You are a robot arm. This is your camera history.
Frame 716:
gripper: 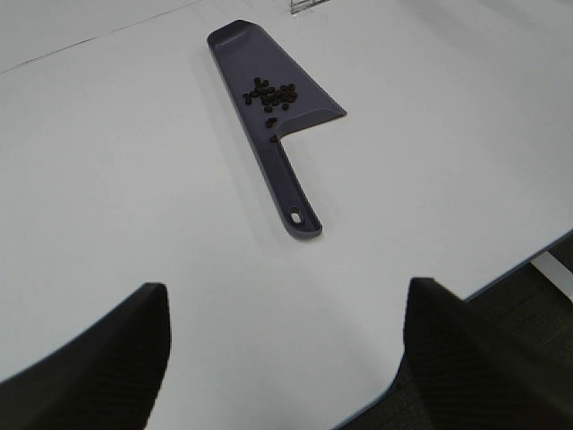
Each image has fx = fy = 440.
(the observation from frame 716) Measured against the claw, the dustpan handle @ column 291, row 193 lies right.
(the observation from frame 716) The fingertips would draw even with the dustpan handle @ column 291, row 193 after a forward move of 30 cm.
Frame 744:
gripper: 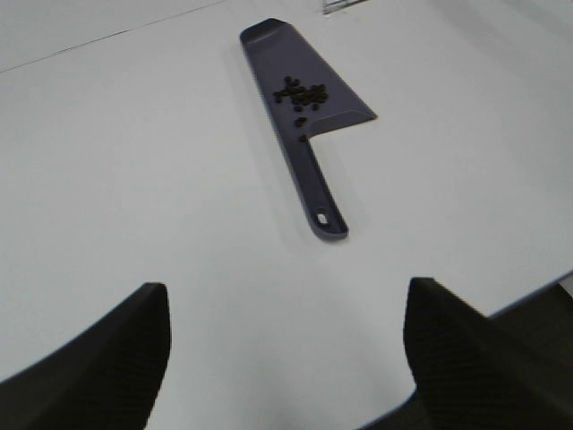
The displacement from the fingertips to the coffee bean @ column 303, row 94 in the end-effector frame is 3 cm to the right, 0 cm up and 42 cm forward.
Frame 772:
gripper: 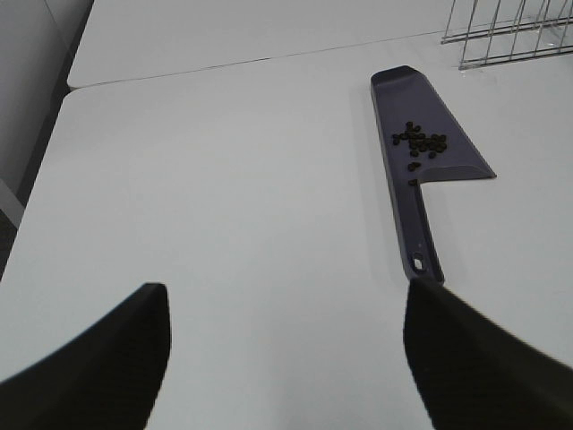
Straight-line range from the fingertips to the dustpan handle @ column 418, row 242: 32 cm.
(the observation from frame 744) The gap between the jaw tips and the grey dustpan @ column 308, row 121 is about 39 cm.
